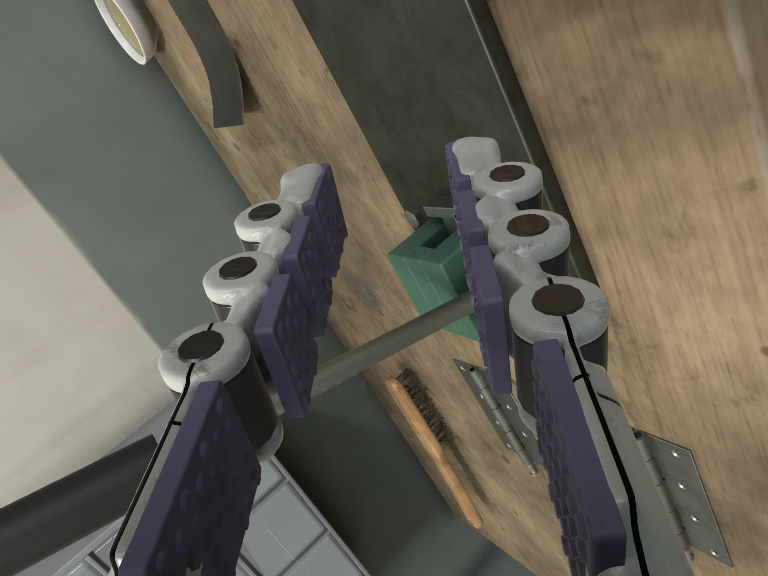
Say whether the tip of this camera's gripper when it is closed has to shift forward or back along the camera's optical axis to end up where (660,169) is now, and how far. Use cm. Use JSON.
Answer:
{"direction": "forward", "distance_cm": 11.4}

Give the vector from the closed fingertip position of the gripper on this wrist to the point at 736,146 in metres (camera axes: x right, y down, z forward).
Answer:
(0.133, -0.038, 0.081)

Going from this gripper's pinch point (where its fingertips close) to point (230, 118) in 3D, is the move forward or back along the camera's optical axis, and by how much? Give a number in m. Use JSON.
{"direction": "forward", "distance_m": 0.411}

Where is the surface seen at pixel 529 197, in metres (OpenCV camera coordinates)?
(0.031, -0.019, 0.128)

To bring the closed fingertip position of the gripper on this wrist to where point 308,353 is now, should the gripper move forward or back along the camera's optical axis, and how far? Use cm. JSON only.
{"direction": "back", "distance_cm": 3.0}

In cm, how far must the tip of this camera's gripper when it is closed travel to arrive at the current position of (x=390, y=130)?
25.4

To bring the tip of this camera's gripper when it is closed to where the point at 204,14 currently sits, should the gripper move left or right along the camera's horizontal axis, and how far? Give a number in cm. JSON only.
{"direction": "left", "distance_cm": 15.7}

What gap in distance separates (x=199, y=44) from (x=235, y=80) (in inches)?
2.81

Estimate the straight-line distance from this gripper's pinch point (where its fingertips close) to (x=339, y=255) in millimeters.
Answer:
19

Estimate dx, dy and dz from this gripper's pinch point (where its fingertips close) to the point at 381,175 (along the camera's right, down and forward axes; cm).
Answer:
(-0.4, -7.1, 31.4)

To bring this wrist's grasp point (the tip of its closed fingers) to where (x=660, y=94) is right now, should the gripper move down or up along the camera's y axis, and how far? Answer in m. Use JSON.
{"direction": "up", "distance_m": 0.061}

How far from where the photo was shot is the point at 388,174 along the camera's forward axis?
1.402 ft

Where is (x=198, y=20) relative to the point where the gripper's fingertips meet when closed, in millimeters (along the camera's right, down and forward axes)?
(-167, -222, 387)

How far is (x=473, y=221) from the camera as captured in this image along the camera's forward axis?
119 millimetres

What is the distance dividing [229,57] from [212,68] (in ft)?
0.174

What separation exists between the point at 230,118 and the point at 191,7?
9.8 centimetres

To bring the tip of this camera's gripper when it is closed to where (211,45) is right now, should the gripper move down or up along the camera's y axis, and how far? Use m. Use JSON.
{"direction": "up", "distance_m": 0.204}

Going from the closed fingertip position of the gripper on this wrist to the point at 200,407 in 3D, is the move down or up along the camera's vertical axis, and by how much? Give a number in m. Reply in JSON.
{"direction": "down", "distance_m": 0.034}

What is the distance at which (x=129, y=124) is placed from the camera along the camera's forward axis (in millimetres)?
701

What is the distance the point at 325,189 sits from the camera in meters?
0.151
